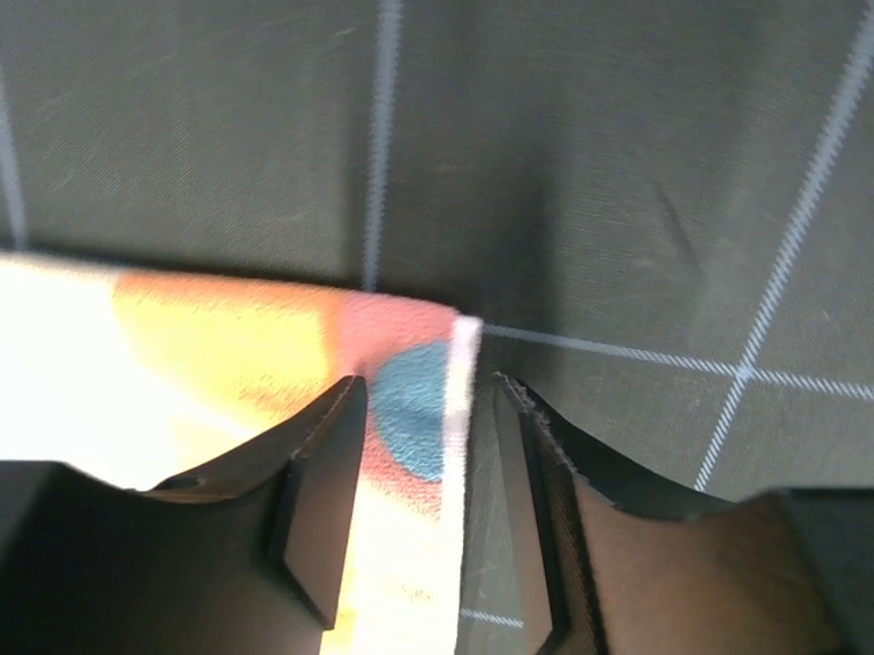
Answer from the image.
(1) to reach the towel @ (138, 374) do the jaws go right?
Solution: no
